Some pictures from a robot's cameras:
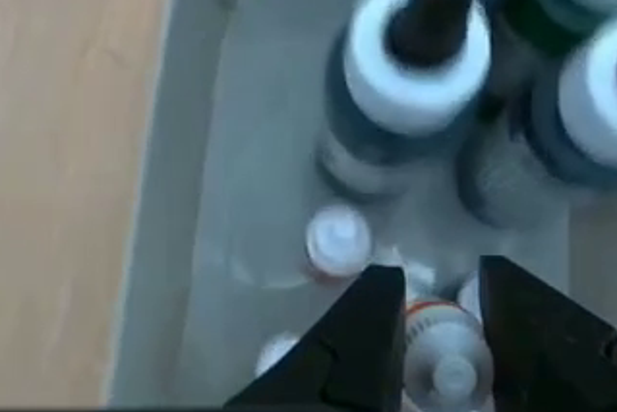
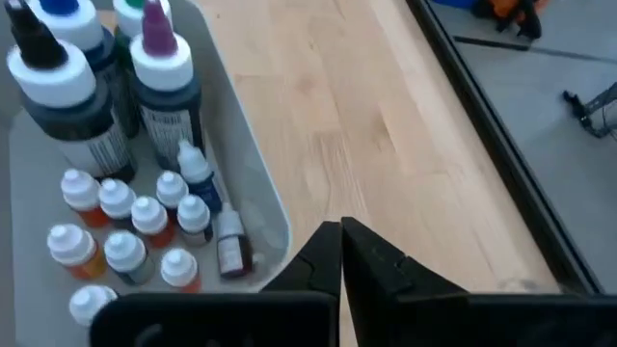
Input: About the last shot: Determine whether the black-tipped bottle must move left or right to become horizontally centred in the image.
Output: right
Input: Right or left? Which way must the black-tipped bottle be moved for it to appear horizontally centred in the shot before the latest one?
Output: left
